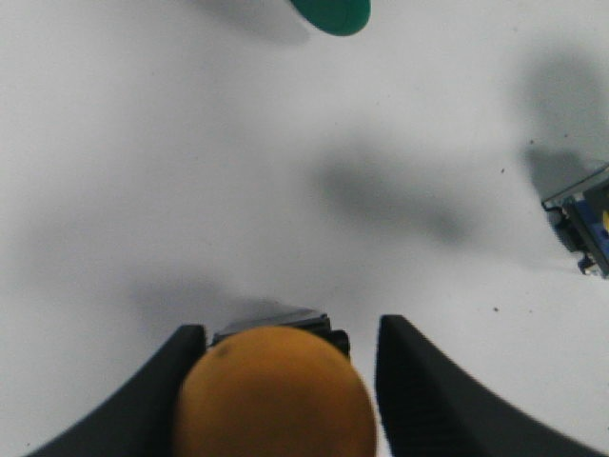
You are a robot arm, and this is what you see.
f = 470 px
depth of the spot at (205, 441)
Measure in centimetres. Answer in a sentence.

From the viewpoint of this photo, the spot at (205, 441) is 8.2 centimeters away.

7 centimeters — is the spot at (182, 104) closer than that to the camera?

No.

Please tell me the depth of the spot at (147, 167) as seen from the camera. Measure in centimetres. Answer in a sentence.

In this image, the depth of the spot at (147, 167) is roughly 16.6 centimeters.

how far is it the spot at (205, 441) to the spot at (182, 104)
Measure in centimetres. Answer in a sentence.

The Euclidean distance from the spot at (205, 441) to the spot at (182, 104) measures 11.9 centimeters.

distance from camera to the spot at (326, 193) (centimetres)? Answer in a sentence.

Measured from the camera, the spot at (326, 193) is 16.8 centimeters away.

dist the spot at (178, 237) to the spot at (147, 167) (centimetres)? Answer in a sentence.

The distance from the spot at (178, 237) to the spot at (147, 167) is 2.7 centimeters.

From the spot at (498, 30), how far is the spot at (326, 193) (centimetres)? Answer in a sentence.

The real-world distance between the spot at (498, 30) and the spot at (326, 193) is approximately 9.0 centimeters.

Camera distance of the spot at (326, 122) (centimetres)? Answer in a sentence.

The z-distance from the camera to the spot at (326, 122) is 17.0 centimeters.

